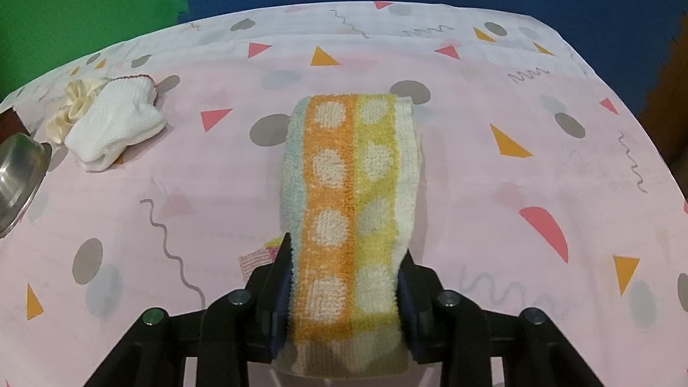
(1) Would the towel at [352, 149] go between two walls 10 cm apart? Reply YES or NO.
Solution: YES
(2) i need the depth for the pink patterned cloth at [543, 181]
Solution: 15 cm
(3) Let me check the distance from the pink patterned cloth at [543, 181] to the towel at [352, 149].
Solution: 13 cm
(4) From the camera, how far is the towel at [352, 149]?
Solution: 12 cm
